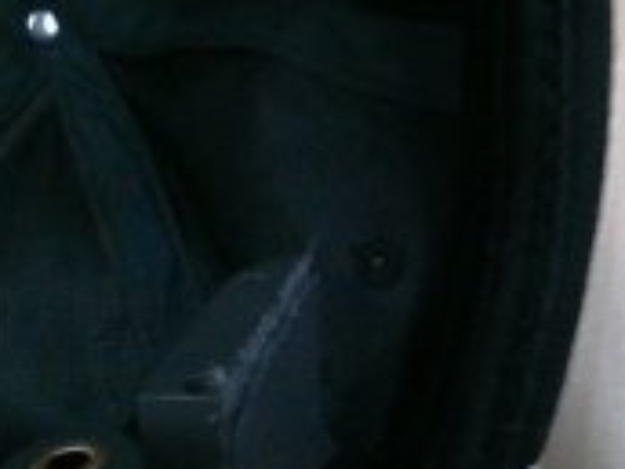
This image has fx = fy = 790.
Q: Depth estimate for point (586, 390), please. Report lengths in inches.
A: approximately 5.6 inches
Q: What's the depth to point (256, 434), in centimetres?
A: approximately 7.5 centimetres
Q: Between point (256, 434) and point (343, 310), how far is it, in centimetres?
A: approximately 7.6 centimetres
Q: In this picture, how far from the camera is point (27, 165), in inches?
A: approximately 7.2 inches
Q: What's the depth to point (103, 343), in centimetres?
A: approximately 16.2 centimetres
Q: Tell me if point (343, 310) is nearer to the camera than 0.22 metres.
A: yes
